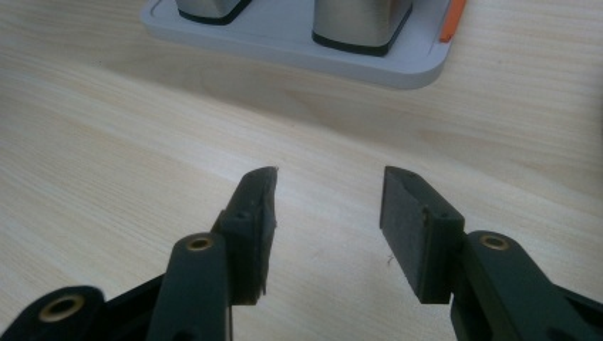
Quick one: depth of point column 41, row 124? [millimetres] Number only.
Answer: 221
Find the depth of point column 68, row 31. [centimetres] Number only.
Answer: 27.5
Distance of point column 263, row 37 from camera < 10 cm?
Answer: no
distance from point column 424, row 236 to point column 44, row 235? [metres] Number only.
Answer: 0.202
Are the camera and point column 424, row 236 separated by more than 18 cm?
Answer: no
